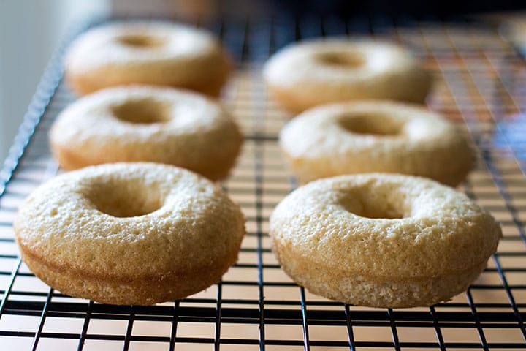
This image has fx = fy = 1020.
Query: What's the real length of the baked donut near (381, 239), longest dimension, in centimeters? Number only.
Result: 7.9
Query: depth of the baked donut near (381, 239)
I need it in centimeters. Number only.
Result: 35.0
